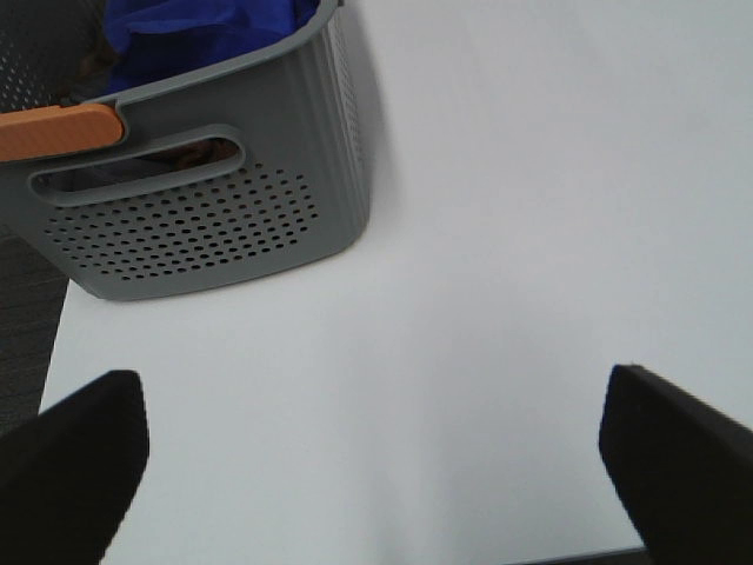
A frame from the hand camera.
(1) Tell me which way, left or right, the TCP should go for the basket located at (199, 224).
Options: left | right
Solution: left
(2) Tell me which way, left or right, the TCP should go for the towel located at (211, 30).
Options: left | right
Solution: left
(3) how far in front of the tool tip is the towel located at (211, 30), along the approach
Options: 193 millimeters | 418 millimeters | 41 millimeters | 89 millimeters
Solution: 418 millimeters
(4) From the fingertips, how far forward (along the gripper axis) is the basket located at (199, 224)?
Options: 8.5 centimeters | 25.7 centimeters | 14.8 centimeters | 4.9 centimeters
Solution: 25.7 centimeters
